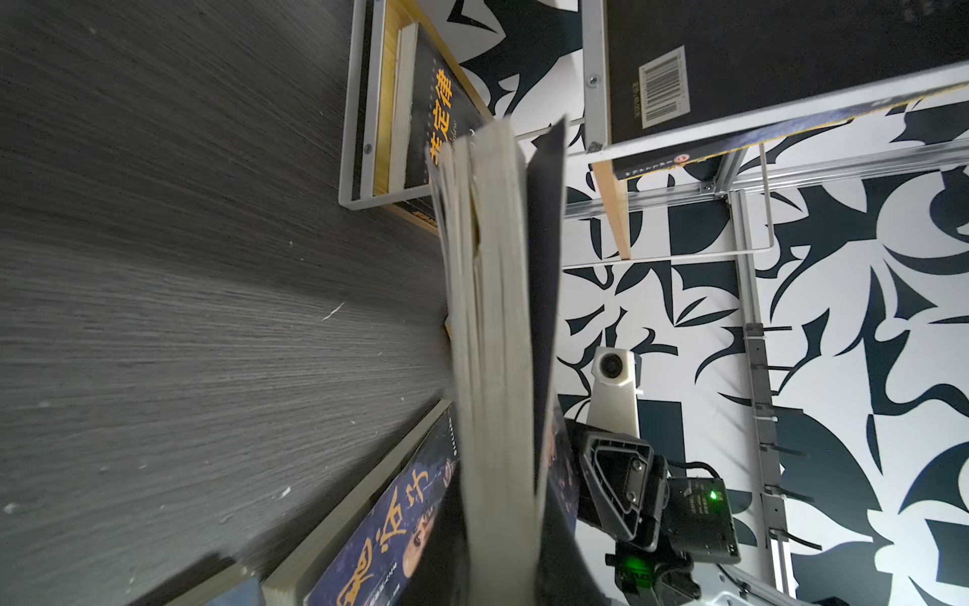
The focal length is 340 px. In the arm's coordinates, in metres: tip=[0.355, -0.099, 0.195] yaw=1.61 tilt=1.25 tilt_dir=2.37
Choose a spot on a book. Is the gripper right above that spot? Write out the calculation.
Book: pixel (294, 577)
Where the gripper would land: (154, 443)
Offset right in the picture ~ 0.074 m
Offset up in the picture ~ -0.081 m
Picture right, in the arm's axes = (cos(yaw), sin(yaw)) = (cos(1.61), sin(1.61)) = (-0.039, 0.999)
Picture up, in the arm's axes = (-sin(yaw), cos(yaw)) = (-0.999, -0.039)
Move = offset right * picture right + offset up * picture up = 0.074 * (-0.039, 0.999) + (-0.081) * (-0.999, -0.039) = (0.078, 0.077) m
New position = tip + move = (0.355, -0.099) + (0.078, 0.077) = (0.433, -0.022) m
Distance to move = sqrt(0.078**2 + 0.077**2) = 0.110 m
Lined up (within 0.02 m)? 0.110 >= 0.02, so no
